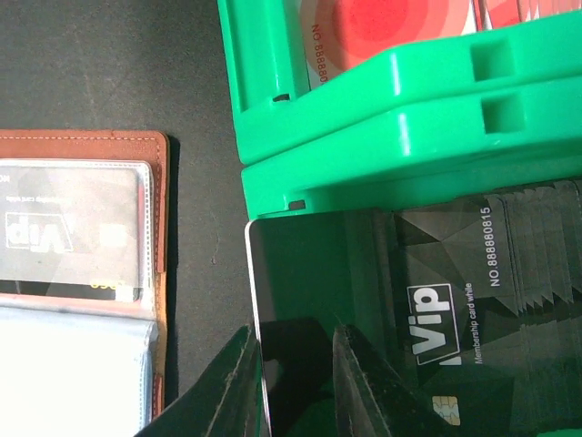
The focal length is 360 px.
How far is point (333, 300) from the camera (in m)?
0.10
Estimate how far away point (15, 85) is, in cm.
15.6
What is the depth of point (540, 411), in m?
0.12
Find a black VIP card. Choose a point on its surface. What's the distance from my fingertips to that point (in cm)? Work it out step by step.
Where the fingertips would meet: at (297, 343), depth ≈ 9.6 cm
Black VIP card: at (69, 229), depth ≈ 14.8 cm
Ahead = object depth - fingertip depth = 14.8 - 9.6 = 5.2 cm
Right of the fingertips ≈ -9.4 cm
Down from the fingertips ≈ -2.9 cm
Distance = sqrt(ahead^2 + right^2 + down^2) = sqrt(5.2^2 + (-9.4)^2 + (-2.9)^2) = 11.1 cm
